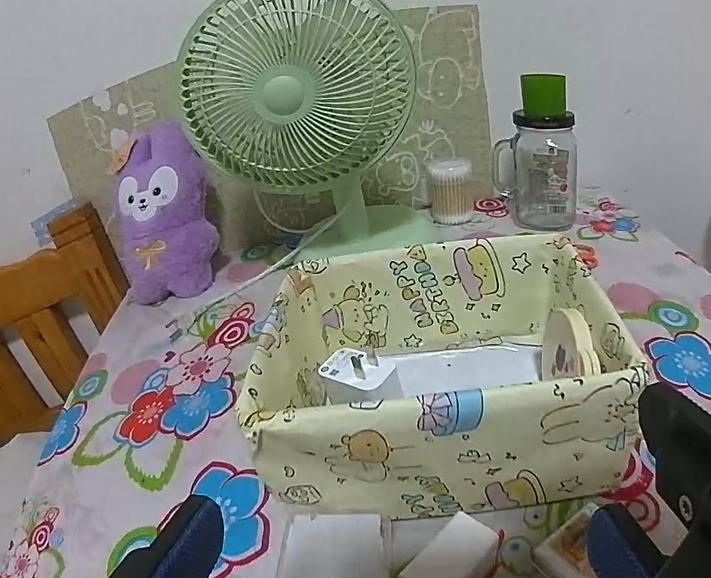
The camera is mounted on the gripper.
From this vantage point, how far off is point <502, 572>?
About 0.20 metres.
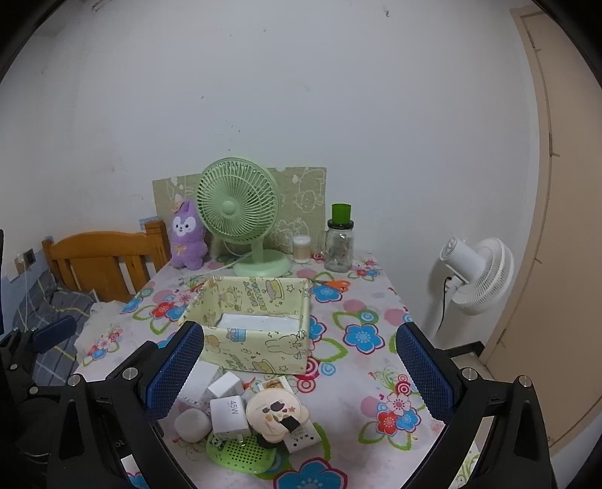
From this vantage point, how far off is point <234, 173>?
About 0.47 metres.
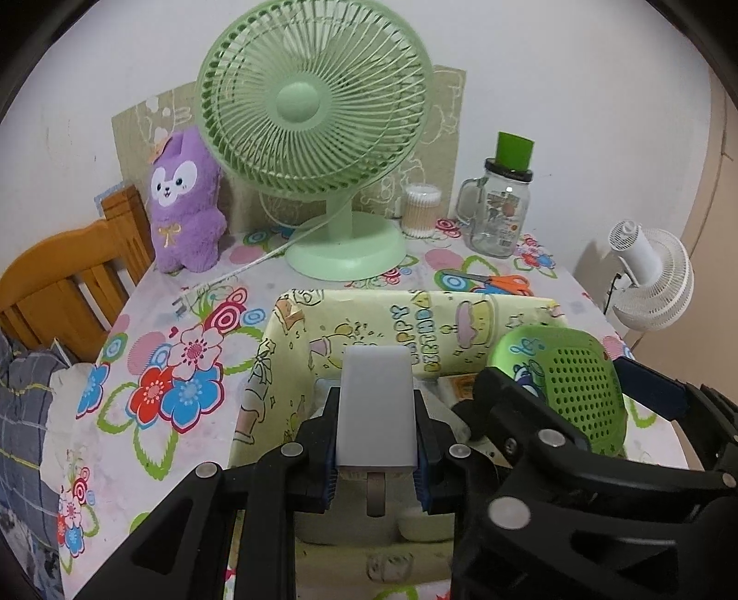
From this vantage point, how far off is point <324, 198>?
About 0.27 metres.
